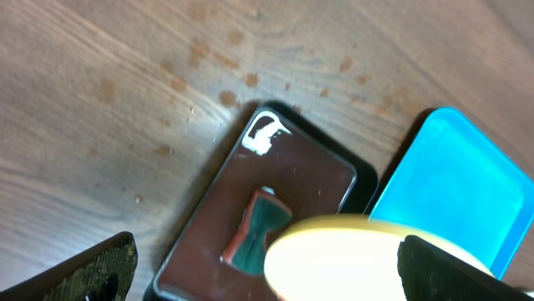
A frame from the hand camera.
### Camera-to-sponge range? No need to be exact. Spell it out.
Thirty-three centimetres

